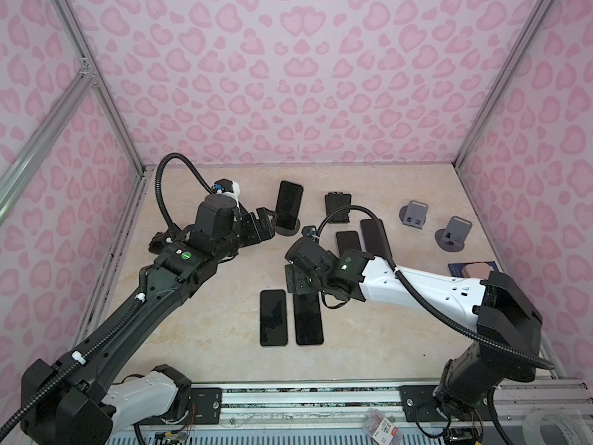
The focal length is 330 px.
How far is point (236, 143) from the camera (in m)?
1.183
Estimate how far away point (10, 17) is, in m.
0.691
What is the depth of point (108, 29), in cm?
88.3
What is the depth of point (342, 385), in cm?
78.0
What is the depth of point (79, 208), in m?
0.926
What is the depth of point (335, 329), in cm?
86.0
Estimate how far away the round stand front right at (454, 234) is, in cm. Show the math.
Physical span ≈ 10.8 cm
Endpoints: (441, 247), (468, 220)
Span in pixels = √((468 - 441)² + (247 - 220)²) = 38 px
Depth = focal length × physical span / span in pixels = 330 × 10.8 / 38 = 93.8 cm
